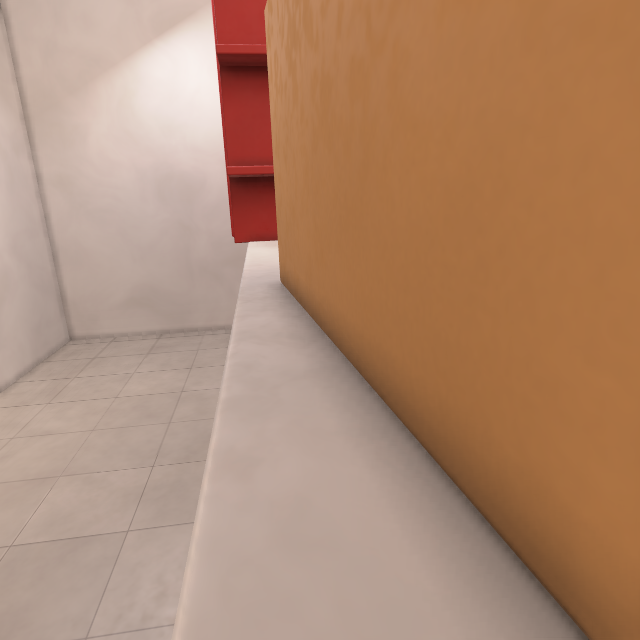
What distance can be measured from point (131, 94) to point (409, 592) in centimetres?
301.6

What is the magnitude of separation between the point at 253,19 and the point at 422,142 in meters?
1.493

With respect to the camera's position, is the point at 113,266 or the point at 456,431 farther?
the point at 113,266

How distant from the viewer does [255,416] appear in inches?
11.38

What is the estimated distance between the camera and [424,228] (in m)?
0.214

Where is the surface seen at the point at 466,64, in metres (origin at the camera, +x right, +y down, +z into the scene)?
(0.058, -0.101, 0.167)

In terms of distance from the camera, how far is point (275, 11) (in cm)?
54.8

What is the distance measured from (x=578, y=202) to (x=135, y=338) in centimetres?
305.0

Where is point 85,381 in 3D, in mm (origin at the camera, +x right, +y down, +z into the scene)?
(-1211, 318, 2187)

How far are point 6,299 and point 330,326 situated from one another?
7.907ft

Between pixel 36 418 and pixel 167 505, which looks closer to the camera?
pixel 167 505

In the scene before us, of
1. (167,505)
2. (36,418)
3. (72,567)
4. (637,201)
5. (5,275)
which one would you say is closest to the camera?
(637,201)

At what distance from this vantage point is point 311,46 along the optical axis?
0.392 metres

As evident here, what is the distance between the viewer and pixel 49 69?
244.2cm

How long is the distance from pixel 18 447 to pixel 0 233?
1.204m

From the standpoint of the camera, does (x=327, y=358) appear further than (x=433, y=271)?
Yes

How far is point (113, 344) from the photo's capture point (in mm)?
2757

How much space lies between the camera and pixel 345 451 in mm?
246

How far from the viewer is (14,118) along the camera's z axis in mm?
2386

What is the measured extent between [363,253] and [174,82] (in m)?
2.785

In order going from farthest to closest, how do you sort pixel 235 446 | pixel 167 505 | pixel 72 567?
pixel 167 505 > pixel 72 567 > pixel 235 446

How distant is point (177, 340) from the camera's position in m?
2.794

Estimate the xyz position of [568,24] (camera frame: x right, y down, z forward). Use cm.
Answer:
(7.0, -8.4, 12.0)
